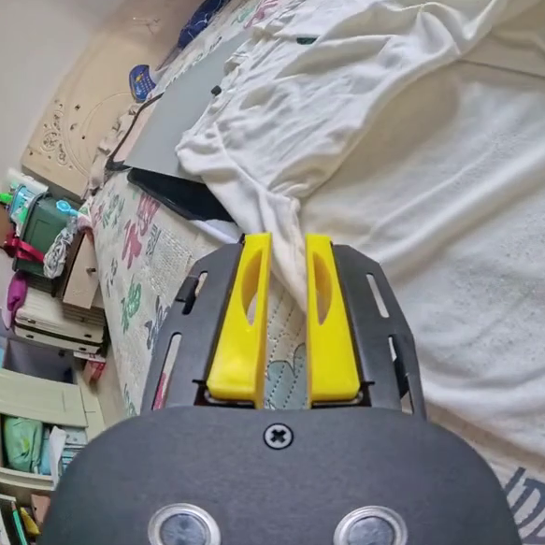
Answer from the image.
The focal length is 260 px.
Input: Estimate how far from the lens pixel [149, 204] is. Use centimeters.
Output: 66.3 centimeters.
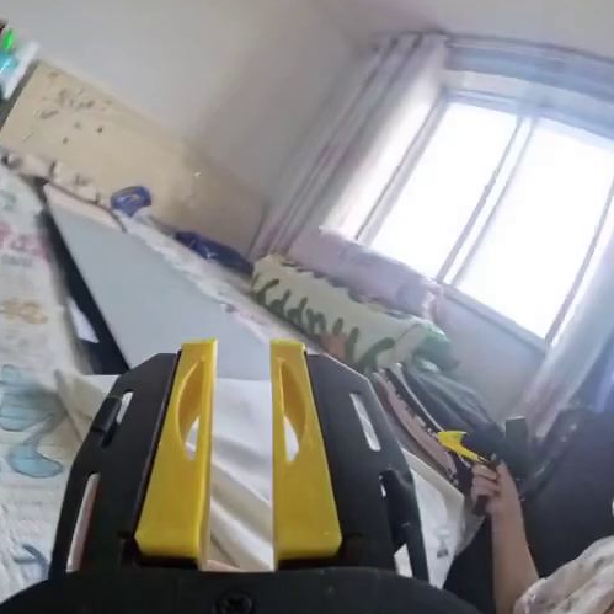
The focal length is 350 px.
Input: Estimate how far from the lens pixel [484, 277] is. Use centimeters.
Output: 235.5 centimeters.
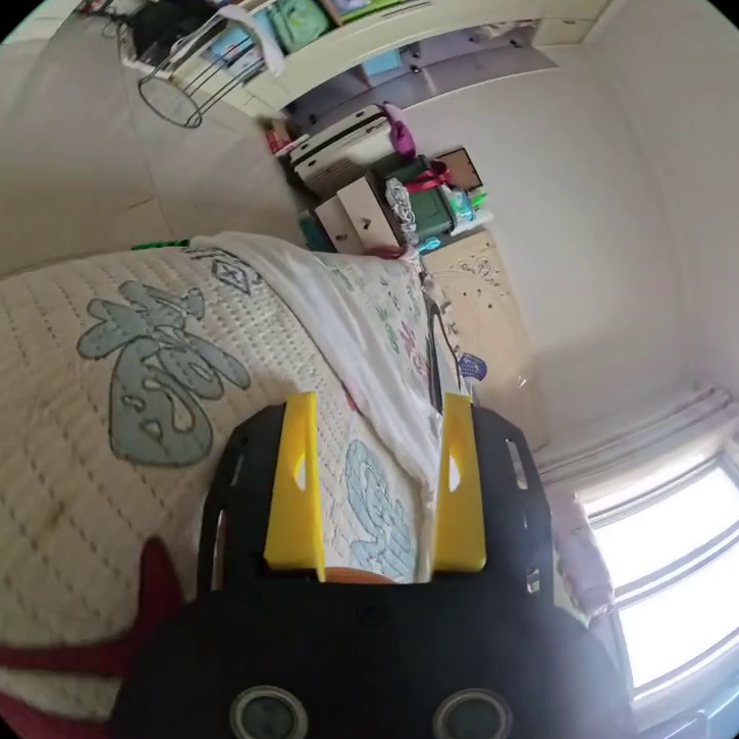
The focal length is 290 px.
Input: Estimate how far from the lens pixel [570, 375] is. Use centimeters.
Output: 255.2 centimeters.
